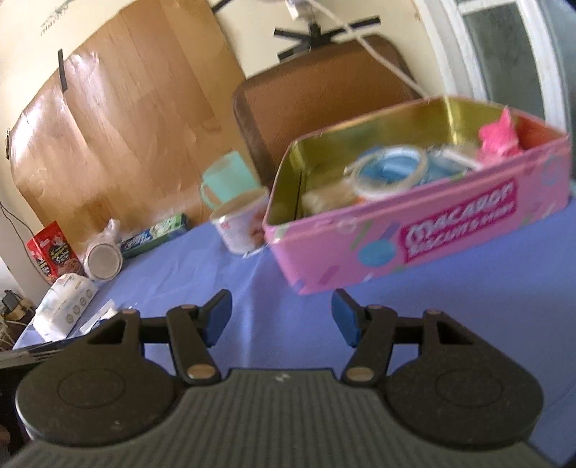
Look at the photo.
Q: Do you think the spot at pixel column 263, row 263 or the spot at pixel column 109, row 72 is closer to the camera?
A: The spot at pixel column 263, row 263
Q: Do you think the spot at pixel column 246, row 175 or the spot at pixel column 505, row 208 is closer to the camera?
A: The spot at pixel column 505, row 208
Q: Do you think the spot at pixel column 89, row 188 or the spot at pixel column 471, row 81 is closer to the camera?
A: The spot at pixel column 471, row 81
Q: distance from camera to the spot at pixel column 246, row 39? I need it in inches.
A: 17.3 inches
